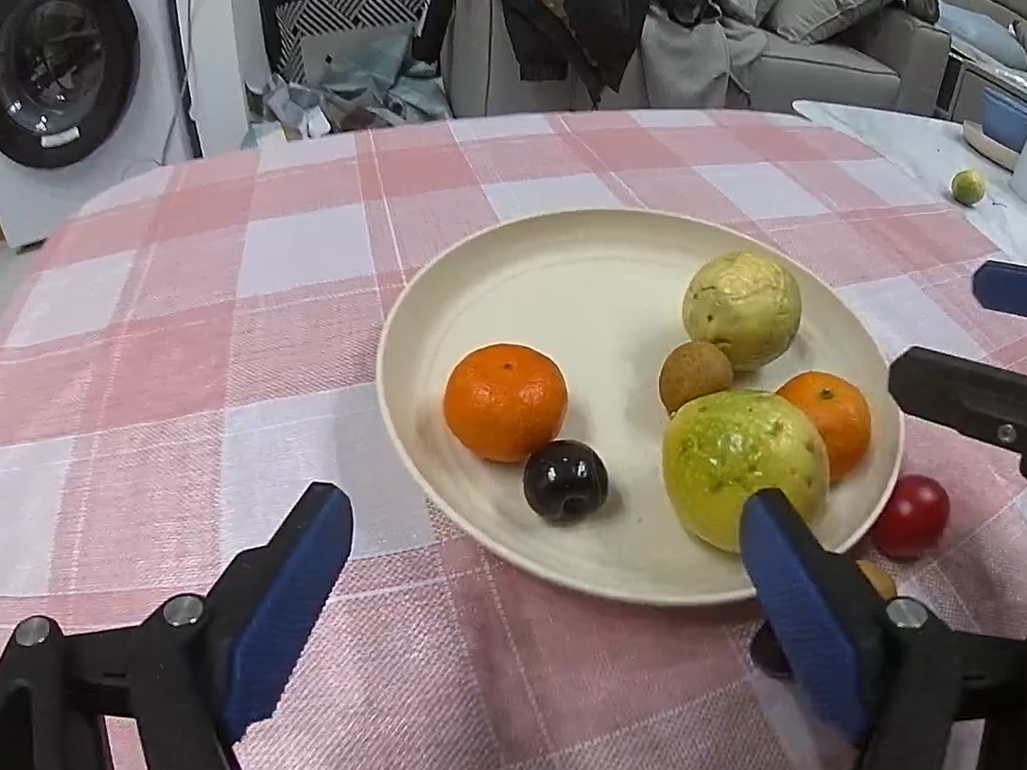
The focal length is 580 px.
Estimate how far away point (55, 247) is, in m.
0.283
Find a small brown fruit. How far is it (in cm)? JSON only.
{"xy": [694, 377], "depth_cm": 19.4}
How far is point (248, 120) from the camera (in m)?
1.120
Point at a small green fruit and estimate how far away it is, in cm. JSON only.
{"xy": [968, 186], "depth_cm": 59.6}
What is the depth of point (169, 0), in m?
0.876
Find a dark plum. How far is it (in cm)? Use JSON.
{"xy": [564, 481], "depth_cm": 16.4}
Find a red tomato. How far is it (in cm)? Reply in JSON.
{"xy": [913, 515], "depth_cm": 15.5}
